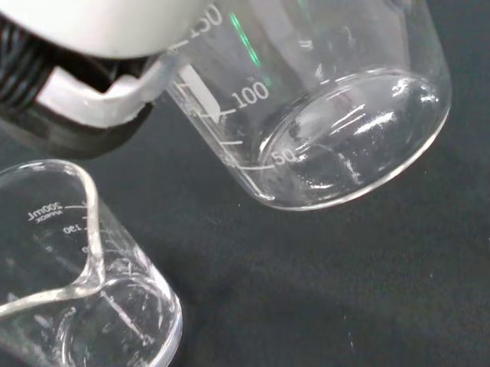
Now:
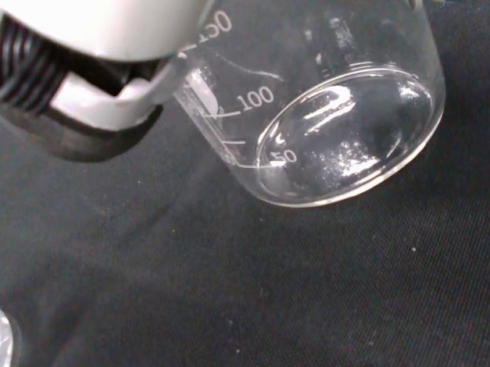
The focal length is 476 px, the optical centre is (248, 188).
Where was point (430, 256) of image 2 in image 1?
[441, 280]
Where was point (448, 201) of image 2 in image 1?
[448, 253]
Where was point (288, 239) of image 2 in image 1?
[361, 260]
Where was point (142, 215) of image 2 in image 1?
[250, 230]
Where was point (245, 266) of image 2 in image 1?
[337, 273]
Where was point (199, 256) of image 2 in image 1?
[303, 263]
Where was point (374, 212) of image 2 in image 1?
[410, 253]
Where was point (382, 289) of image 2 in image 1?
[418, 293]
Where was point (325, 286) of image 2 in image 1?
[387, 289]
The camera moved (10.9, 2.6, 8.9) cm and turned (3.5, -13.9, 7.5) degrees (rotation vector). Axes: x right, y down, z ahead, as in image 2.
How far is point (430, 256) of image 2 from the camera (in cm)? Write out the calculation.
Match in image 1: (441, 280)
Lens distortion: small
Corrected for the turn = (441, 280) rotated by (-3.5, 13.9, -7.5) degrees = (612, 288)
Shift in x = 612 - 430 = 182 px
Pixels from centre = 612 - 248 = 364 px
Depth = (focal length * move right - pixels from centre * move ahead) / shift = (476 * 10.9 - 364 * 8.9) / 182 = (5188.4 - 3239.6) / 182 = 1948.8 / 182 = 10.7 cm
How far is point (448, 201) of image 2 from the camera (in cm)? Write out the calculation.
Match in image 1: (448, 253)
Lens distortion: small
Corrected for the turn = (448, 253) rotated by (-3.5, 13.9, -7.5) degrees = (616, 256)
Shift in x = 616 - 448 = 168 px
Pixels from centre = 616 - 248 = 368 px
Depth = (focal length * move right - pixels from centre * move ahead) / shift = (476 * 10.9 - 368 * 8.9) / 168 = (5188.4 - 3275.2) / 168 = 1913.2 / 168 = 11.4 cm
